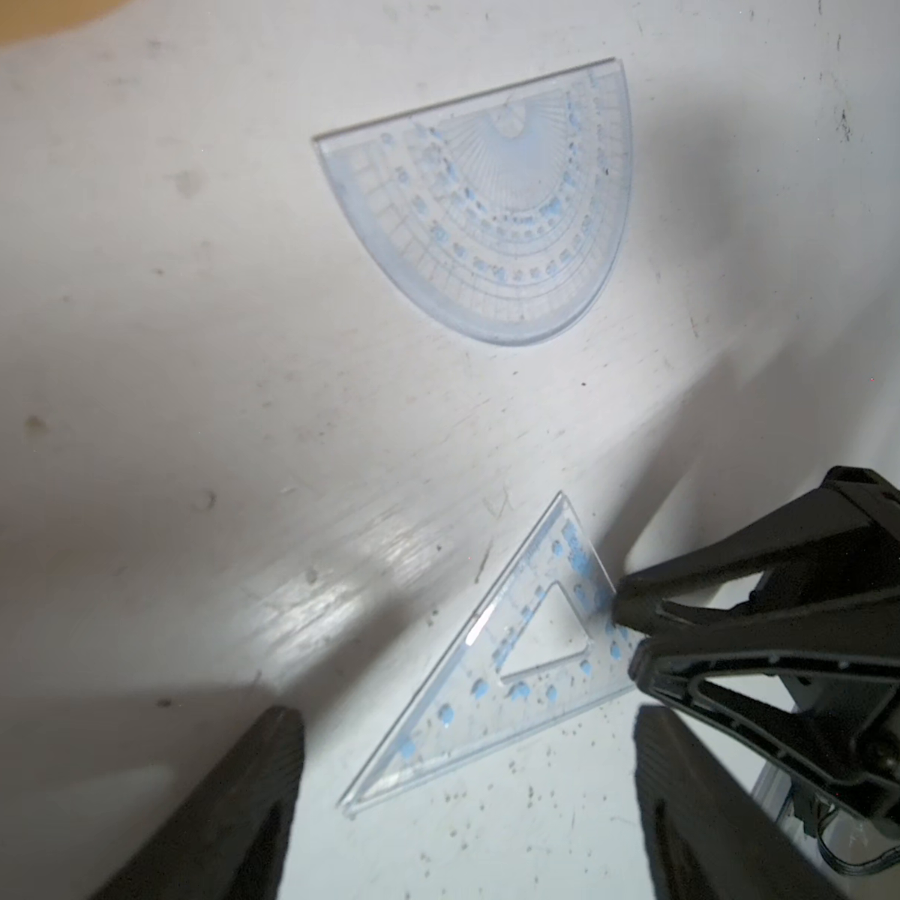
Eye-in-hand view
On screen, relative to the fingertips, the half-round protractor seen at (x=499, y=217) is higher.
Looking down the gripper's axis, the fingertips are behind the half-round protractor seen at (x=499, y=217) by 7 cm.
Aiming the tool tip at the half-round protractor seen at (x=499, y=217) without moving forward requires 1 cm to the right and 8 cm up.
